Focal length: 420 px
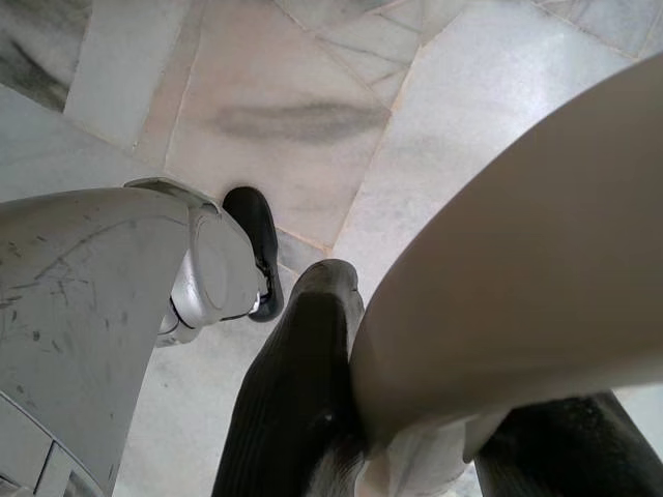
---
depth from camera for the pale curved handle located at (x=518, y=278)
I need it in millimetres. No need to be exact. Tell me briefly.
It's roughly 62 millimeters from the lens.

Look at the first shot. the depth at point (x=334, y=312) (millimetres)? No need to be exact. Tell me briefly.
Approximately 74 millimeters.

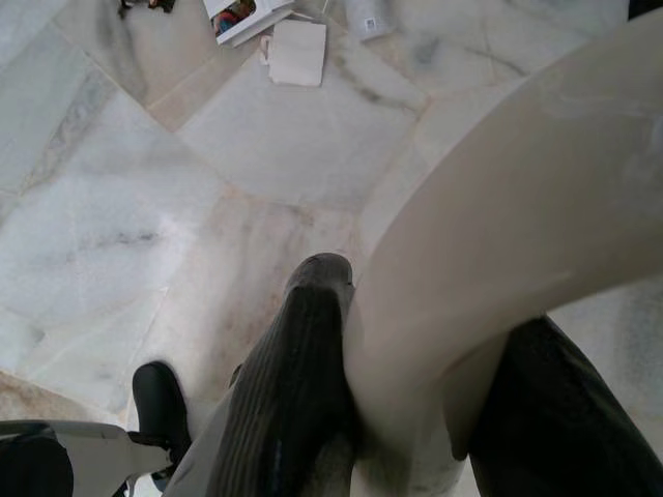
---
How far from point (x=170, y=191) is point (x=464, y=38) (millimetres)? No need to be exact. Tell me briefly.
550 millimeters

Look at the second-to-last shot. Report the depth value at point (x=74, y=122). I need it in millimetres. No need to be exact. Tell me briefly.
Close to 603 millimeters.

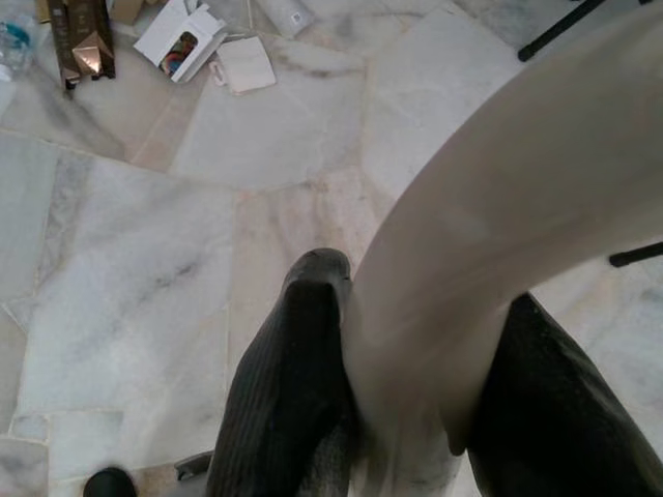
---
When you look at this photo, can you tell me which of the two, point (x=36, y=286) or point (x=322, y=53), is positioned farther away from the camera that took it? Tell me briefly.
Point (x=322, y=53), I'd say.

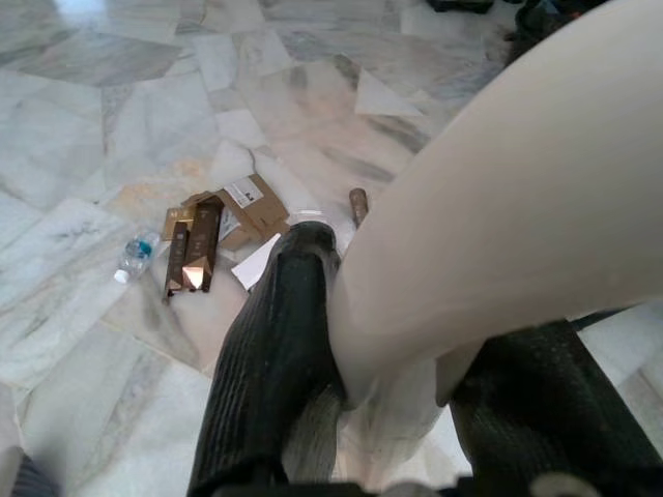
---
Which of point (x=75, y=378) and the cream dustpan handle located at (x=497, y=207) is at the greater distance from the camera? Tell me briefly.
Probably point (x=75, y=378).

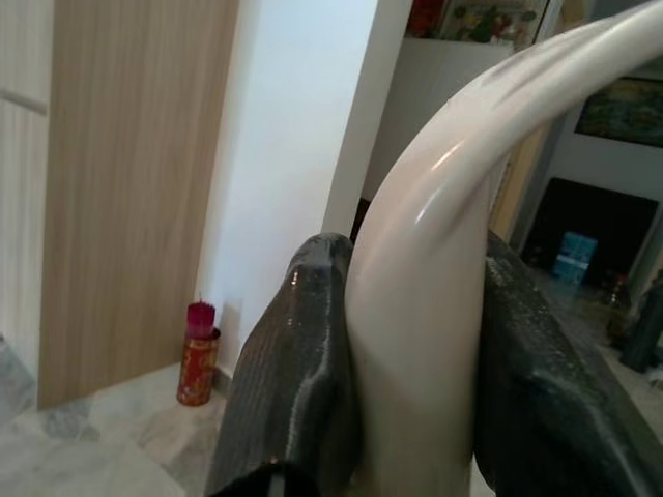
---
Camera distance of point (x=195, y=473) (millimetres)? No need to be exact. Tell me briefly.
It's about 1014 millimeters away.

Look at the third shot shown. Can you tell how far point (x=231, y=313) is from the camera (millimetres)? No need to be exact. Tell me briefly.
That's 689 millimeters.

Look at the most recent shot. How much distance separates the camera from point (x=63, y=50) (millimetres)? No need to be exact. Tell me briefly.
Approximately 864 millimeters.

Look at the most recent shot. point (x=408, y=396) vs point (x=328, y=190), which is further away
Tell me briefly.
Point (x=328, y=190) is deeper.

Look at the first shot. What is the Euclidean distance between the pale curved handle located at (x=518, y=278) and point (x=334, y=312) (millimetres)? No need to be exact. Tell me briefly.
Looks like 31 millimeters.

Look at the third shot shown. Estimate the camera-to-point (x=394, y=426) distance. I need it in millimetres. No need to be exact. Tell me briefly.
I'd say 62 millimeters.

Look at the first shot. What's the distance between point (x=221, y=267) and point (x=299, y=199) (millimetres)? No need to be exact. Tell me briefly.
approx 331 millimeters

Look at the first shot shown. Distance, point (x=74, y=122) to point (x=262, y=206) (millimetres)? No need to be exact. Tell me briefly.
Around 295 millimeters.

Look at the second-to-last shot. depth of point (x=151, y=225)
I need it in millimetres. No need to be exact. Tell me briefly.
The depth is 990 millimeters.

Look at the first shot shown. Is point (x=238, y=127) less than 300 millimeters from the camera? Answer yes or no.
No.

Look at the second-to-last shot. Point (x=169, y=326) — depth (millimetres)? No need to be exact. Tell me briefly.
Point (x=169, y=326) sits about 841 millimeters away.

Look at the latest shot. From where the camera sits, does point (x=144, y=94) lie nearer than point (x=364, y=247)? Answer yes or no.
No.

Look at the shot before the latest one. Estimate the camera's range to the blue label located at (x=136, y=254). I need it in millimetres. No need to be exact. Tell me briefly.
929 millimeters.

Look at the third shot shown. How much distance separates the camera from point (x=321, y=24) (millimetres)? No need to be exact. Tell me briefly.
Point (x=321, y=24) sits about 823 millimeters away.

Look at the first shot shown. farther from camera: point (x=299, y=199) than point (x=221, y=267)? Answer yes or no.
Yes.

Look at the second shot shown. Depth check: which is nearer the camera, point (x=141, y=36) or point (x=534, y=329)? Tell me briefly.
Point (x=534, y=329), by the look of it.

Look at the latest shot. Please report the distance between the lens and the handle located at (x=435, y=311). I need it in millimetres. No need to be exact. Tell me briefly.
About 58 millimeters.

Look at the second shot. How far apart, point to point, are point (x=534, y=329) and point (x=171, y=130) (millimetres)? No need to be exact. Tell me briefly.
732 millimeters or so.

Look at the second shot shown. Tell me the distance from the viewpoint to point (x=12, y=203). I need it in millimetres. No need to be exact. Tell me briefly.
Looks like 715 millimeters.

